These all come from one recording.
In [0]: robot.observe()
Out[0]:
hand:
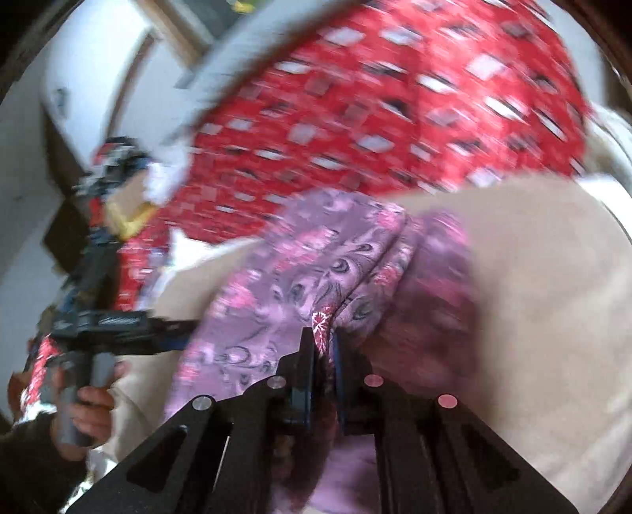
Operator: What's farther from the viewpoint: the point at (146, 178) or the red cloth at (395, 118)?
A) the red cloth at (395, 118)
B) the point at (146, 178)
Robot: B) the point at (146, 178)
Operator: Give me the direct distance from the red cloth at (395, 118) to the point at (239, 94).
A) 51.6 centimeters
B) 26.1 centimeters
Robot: B) 26.1 centimeters
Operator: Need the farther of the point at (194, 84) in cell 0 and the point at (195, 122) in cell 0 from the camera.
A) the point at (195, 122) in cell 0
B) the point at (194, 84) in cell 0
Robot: A) the point at (195, 122) in cell 0
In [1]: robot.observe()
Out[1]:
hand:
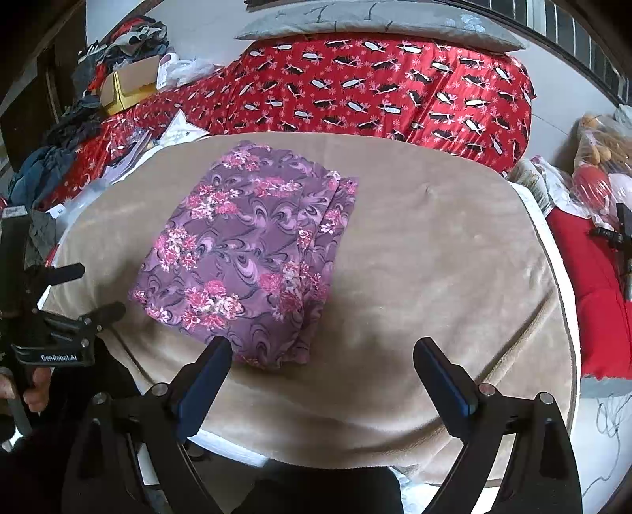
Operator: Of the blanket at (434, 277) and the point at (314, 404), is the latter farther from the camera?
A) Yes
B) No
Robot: B) No
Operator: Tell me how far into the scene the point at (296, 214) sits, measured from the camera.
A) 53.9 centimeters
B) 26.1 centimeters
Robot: B) 26.1 centimeters
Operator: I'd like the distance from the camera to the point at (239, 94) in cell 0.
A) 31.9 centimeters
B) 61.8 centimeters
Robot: A) 31.9 centimeters
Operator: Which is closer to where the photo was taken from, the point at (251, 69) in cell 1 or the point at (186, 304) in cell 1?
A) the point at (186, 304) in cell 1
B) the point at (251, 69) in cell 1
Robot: A) the point at (186, 304) in cell 1
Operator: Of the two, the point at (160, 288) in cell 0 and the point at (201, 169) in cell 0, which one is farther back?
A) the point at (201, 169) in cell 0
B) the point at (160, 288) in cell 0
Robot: B) the point at (160, 288) in cell 0
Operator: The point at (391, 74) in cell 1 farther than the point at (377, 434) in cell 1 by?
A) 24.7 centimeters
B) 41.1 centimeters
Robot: A) 24.7 centimeters
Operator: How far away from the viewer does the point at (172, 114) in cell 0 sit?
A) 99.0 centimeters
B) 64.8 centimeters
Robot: B) 64.8 centimeters
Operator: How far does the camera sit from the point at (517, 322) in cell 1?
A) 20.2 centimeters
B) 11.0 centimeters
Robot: A) 20.2 centimeters
